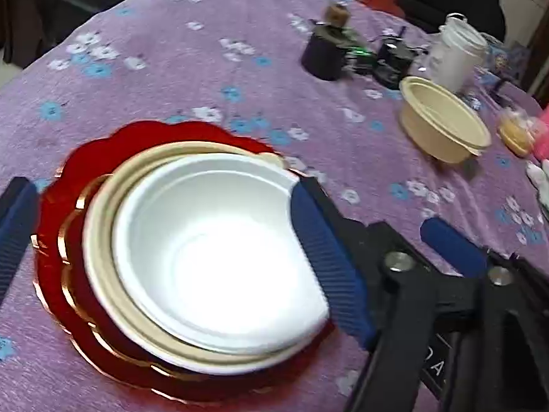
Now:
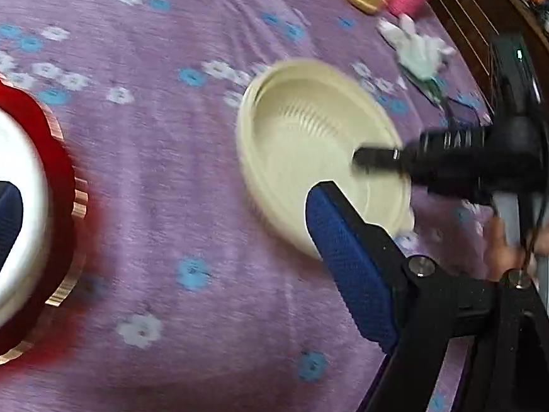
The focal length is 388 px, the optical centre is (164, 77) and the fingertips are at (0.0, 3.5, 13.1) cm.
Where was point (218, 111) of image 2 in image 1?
[416, 221]
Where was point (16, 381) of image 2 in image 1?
out of view
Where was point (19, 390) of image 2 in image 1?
out of view
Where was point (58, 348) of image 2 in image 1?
[291, 392]
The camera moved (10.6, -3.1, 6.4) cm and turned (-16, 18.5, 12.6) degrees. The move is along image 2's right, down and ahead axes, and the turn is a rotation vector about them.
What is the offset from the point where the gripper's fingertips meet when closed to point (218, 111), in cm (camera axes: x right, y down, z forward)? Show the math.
Same point in image 1: (416, 221)
Lens distortion: too large to triangulate
Depth by eye ~ 32.8 cm
Right of the camera = (x - centre x) * depth / focal length = (218 - 164) * 32.8 / 388 = 4.6 cm
Down from the camera = (y - centre y) * depth / focal length = (111 - 77) * 32.8 / 388 = 2.9 cm
From the fingertips = (right, down, depth) - fingertips = (4.6, 2.9, 32.8) - (0.0, 3.5, 13.1) = (4.6, -0.6, 19.7) cm
Between the fingers? no
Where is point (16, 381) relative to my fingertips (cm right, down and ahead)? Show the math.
Same point in image 1: out of view, so can't triangulate
Depth by eye ~ 15.3 cm
Right of the camera ~ -8.2 cm
Down from the camera ~ 16.8 cm
From the fingertips = (right, down, depth) - fingertips = (-8.2, 16.8, 15.3) - (0.0, 3.5, 13.1) = (-8.2, 13.3, 2.2) cm
Between the fingers? no
